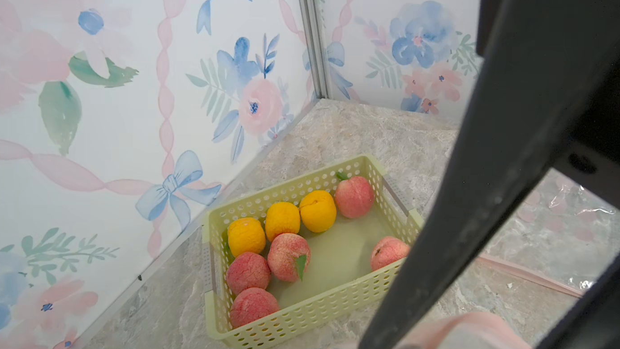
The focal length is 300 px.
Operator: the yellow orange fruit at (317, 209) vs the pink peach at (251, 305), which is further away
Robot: the yellow orange fruit
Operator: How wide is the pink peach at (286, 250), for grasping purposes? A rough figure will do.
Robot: 0.06 metres
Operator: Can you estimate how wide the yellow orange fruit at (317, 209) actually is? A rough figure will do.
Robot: 0.06 metres
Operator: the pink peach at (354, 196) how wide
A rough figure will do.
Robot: 0.06 metres
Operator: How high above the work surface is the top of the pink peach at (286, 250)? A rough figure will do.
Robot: 0.06 metres
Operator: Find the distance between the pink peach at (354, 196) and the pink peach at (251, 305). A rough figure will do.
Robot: 0.22 metres
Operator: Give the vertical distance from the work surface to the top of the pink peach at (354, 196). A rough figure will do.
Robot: 0.06 metres
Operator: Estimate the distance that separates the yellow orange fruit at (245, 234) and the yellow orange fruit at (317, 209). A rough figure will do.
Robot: 0.12 metres
